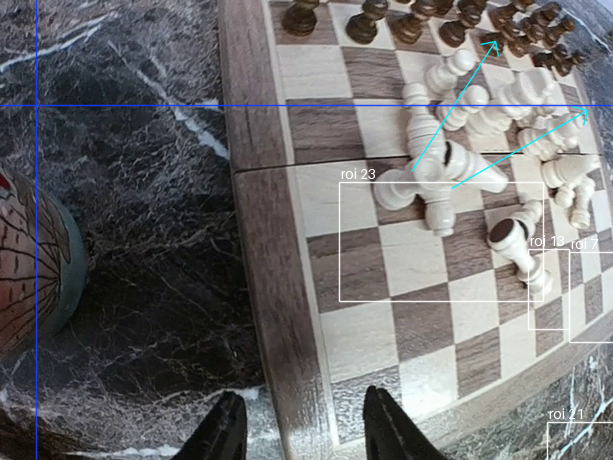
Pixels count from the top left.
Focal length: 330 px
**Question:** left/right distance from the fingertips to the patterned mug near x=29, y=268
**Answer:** left: 8.5 cm

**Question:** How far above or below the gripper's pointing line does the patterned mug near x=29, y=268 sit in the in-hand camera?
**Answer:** up: 4.5 cm

